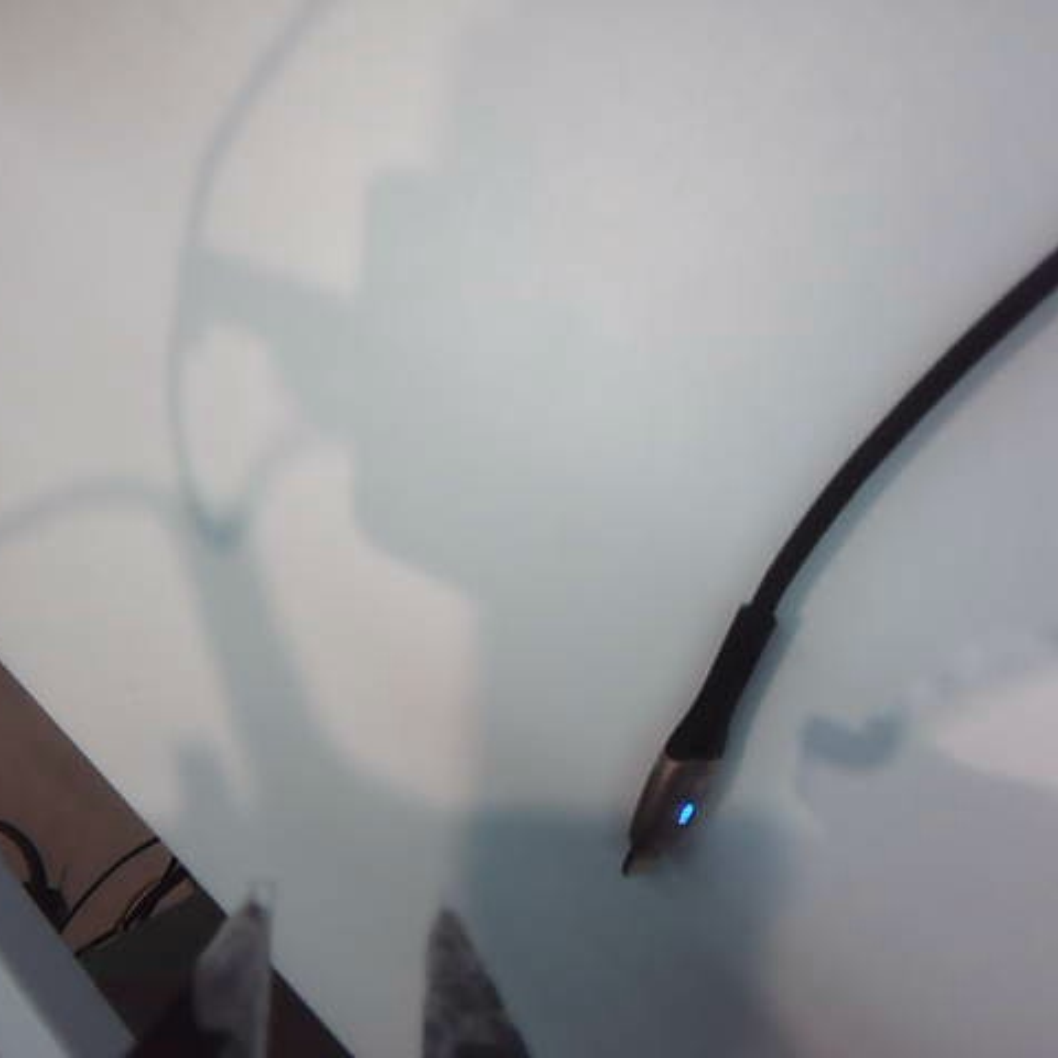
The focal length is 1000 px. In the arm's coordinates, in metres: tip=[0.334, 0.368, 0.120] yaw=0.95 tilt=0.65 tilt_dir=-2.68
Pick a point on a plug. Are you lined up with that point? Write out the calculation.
Plug: pixel (691, 772)
Where the gripper would land if it went straight down: (671, 652)
Offset right in the image ~ 0.007 m
Offset up in the image ~ -0.016 m
Image right, in the arm's axes = (cos(yaw), sin(yaw)) = (cos(0.95), sin(0.95)) = (0.582, 0.813)
Image up, in the arm's axes = (-sin(yaw), cos(yaw)) = (-0.813, 0.582)
Move = offset right * image right + offset up * image up = 0.007 * (0.582, 0.813) + (-0.016) * (-0.813, 0.582) = (0.017, -0.004) m
New position = tip + move = (0.334, 0.368) + (0.017, -0.004) = (0.351, 0.364) m
Distance to move = sqrt(0.017**2 + (-0.004)**2) = 0.017 m
Lined up (within 0.02 m)? 0.017 < 0.02, so yes
